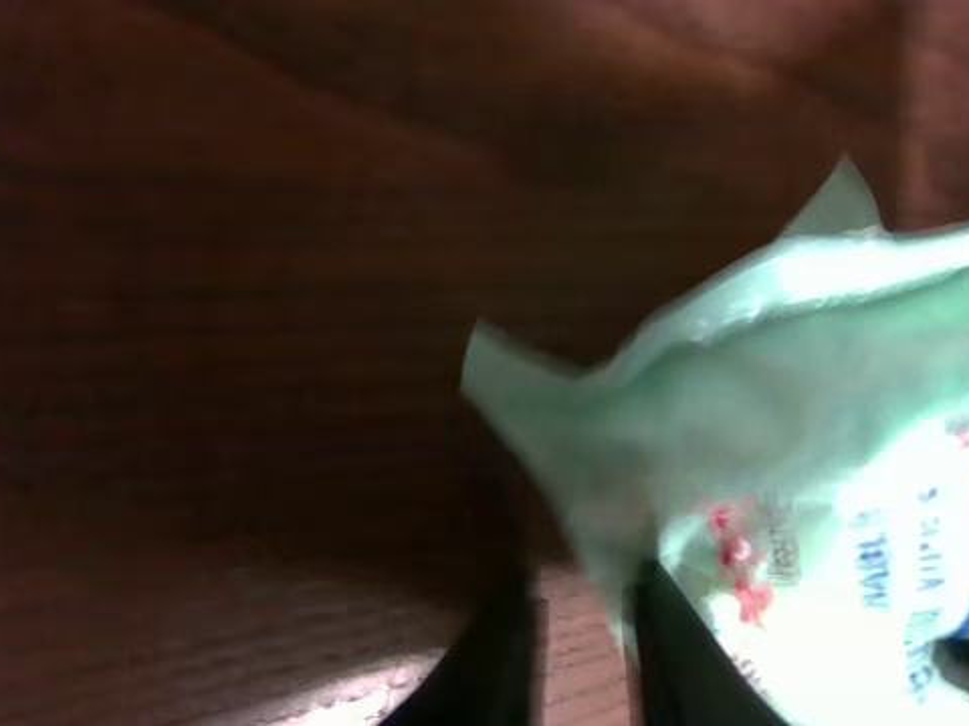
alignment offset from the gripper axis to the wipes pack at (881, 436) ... Right: 4.7 centimetres, then up: 1.9 centimetres.
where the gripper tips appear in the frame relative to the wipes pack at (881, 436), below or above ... Below.
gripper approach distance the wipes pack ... 1.3 centimetres.
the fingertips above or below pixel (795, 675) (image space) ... Above.
